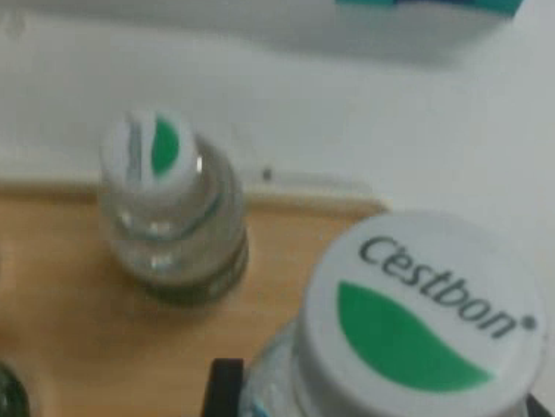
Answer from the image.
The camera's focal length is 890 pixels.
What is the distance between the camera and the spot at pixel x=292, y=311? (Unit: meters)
approximately 0.462m
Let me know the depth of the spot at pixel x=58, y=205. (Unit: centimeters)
approximately 47.7cm
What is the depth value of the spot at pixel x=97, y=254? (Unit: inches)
approximately 18.5in
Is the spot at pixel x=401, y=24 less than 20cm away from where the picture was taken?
no
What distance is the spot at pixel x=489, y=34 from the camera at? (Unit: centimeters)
approximately 49.8cm
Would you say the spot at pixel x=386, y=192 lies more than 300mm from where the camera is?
yes
